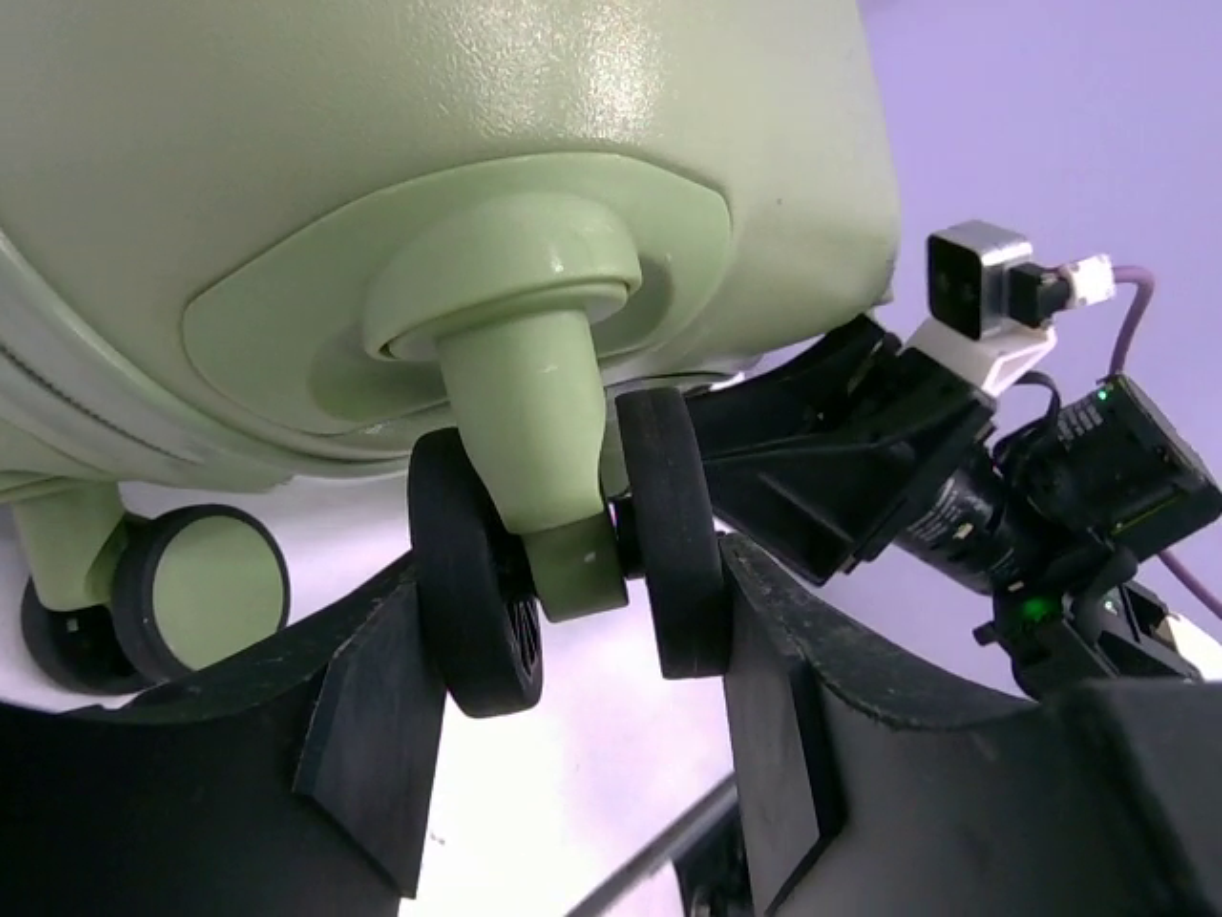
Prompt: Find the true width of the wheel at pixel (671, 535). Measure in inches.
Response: 0.5 inches.

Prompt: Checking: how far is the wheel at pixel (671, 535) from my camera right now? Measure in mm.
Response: 119 millimeters.

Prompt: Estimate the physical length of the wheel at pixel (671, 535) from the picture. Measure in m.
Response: 0.049 meters.

